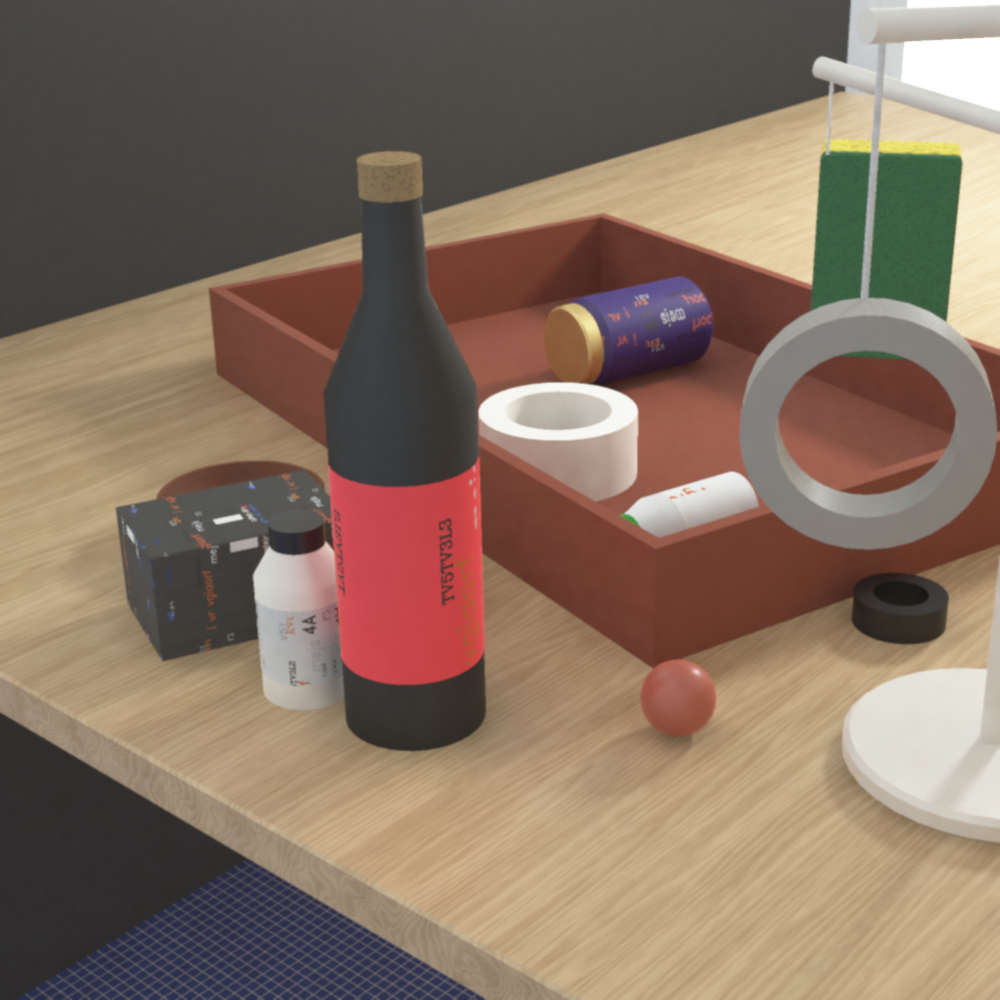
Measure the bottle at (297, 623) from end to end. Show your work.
Real span ≈ 10.9 cm
Endpoints: (290, 510), (304, 709)
Span in pixels = √((304 − 290)² + (709 − 510)²) = 199 px
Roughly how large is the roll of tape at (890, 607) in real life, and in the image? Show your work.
Real span ≈ 5.3 cm
Endpoints: (853, 603), (946, 613)
Span in pixels = √((946 − 853)² + (613 − 603)²) = 94 px
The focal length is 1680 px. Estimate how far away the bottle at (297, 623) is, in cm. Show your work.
Distance from the camera = focal length × real span ÷ span in pixels = 1680 × 10.9 ÷ 199 = 92.0 cm
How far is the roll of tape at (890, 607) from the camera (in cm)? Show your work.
Distance from the camera = focal length × real span ÷ span in pixels = 1680 × 5.3 ÷ 94 = 94.7 cm
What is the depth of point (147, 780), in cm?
88.0
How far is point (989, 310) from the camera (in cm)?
152.1
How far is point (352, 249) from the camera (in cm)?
175.1
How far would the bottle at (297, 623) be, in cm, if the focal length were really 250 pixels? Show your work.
Distance from the camera = focal length × real span ÷ span in pixels = 250 × 10.9 ÷ 199 = 13.7 cm
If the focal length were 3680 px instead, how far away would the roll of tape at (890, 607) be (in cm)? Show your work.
Distance from the camera = focal length × real span ÷ span in pixels = 3680 × 5.3 ÷ 94 = 207.5 cm
